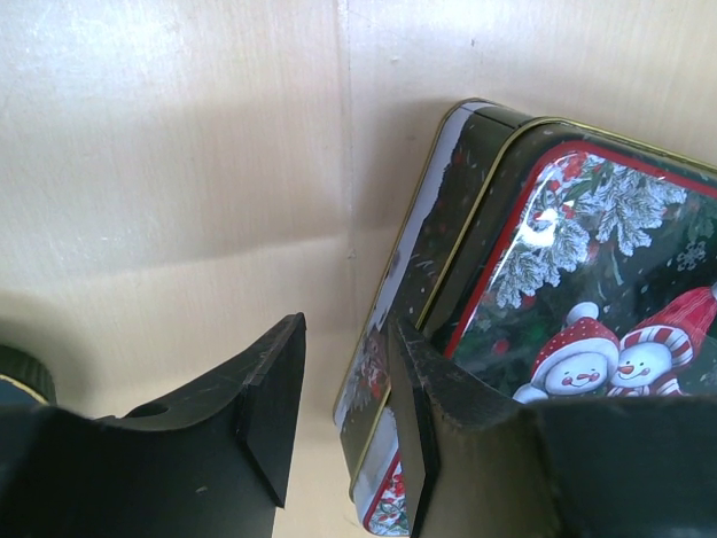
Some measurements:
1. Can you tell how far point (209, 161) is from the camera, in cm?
I'd estimate 15.3 cm.
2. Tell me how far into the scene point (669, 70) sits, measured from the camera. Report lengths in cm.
17.8 cm, roughly.
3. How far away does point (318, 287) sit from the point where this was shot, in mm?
That's 188 mm.
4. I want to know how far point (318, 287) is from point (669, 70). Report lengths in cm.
Just about 16.6 cm.
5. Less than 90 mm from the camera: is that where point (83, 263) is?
no
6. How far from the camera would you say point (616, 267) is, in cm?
Close to 13.4 cm.
